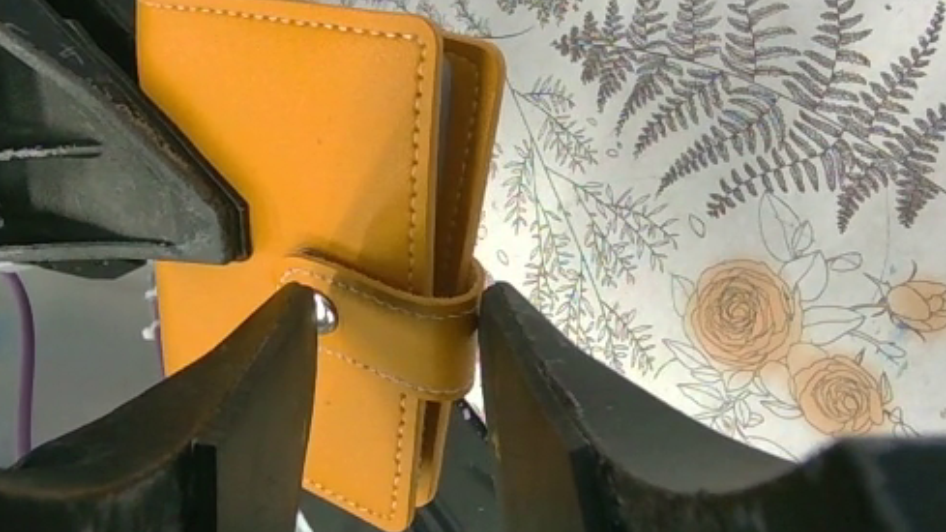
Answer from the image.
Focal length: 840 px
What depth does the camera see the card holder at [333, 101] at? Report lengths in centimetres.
14.8 cm
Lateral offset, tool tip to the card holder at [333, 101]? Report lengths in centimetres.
1.1 cm to the left
